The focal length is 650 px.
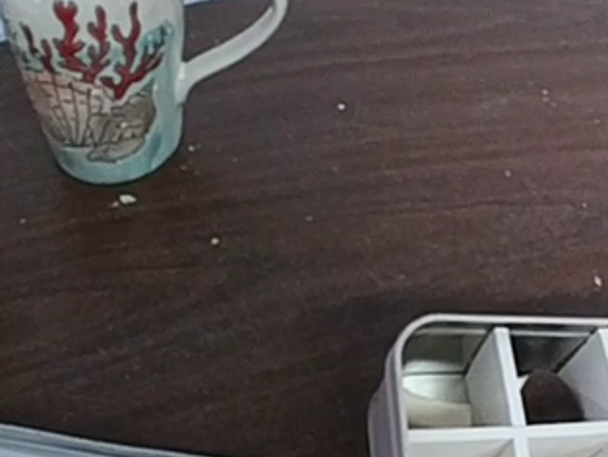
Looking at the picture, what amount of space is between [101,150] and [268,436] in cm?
16.3

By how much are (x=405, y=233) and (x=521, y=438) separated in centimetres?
14.0

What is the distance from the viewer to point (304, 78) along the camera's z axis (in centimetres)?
40.4

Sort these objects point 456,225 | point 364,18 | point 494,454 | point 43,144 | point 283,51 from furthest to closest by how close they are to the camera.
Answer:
point 364,18, point 283,51, point 43,144, point 456,225, point 494,454

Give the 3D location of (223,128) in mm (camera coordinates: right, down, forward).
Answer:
(-46, -58, 372)

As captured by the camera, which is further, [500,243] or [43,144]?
[43,144]

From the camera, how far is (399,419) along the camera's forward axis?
212 mm

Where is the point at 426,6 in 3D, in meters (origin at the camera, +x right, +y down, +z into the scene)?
(0.090, -0.169, 0.469)

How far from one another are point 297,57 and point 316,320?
7.74 inches

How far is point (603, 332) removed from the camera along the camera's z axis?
0.796ft

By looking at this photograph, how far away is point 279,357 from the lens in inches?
11.14

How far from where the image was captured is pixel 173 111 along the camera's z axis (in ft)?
1.08

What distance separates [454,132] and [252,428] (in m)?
0.22

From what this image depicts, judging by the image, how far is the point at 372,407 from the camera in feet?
0.86

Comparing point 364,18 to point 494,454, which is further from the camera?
point 364,18

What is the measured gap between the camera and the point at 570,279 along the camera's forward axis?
0.32m

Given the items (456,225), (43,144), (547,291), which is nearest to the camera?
(547,291)

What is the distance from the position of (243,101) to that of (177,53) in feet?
0.28

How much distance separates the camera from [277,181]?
34.8cm

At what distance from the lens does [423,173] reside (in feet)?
1.18

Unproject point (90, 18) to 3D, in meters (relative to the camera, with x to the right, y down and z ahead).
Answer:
(-0.088, -0.087, 0.251)

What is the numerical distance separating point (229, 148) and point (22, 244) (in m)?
0.12
